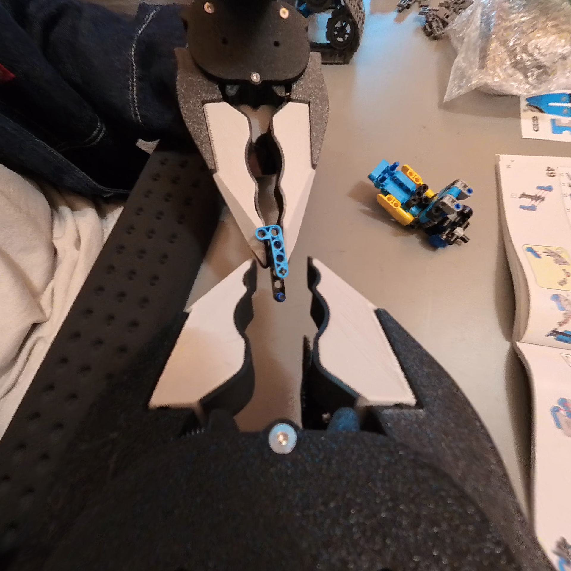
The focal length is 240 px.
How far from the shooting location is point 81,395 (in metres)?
0.189

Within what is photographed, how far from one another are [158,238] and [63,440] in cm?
17.4

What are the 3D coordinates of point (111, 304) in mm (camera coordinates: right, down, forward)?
(-154, 16, 212)

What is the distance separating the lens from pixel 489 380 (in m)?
0.182

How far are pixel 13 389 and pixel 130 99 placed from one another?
327 mm

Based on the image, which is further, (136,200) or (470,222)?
(136,200)

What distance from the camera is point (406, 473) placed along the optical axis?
0.046 metres

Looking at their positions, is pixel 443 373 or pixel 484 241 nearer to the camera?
pixel 443 373

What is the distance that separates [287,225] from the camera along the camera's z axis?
0.152 meters

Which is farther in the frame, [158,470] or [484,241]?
[484,241]

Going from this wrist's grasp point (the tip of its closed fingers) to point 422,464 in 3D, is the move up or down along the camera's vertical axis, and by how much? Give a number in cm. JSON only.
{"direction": "down", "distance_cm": 5.1}

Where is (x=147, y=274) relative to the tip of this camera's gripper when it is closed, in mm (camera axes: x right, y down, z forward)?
(-125, 5, 66)

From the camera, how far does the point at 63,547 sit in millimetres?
38

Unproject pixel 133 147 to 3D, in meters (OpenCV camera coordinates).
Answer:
(-0.195, -0.177, 0.307)

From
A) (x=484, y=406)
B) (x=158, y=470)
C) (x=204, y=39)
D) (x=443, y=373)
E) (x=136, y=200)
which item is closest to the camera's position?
(x=158, y=470)

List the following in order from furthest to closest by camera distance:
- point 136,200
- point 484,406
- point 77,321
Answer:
1. point 136,200
2. point 77,321
3. point 484,406

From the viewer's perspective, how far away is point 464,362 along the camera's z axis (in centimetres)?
18.8

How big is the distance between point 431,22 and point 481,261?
1.045 ft

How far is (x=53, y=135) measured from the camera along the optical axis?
10.26 inches

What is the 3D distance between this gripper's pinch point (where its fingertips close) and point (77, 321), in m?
0.195

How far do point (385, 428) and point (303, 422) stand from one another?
0.149m

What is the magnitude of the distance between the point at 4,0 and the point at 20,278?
0.851 ft

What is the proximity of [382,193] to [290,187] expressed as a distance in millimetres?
114

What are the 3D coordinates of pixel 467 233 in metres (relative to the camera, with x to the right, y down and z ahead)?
(0.167, -0.047, 0.220)

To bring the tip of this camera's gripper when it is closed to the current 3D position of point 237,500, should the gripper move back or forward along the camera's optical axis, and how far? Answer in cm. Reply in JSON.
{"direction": "back", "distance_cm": 10.9}

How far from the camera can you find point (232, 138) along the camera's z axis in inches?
5.70

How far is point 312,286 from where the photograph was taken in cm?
13.3
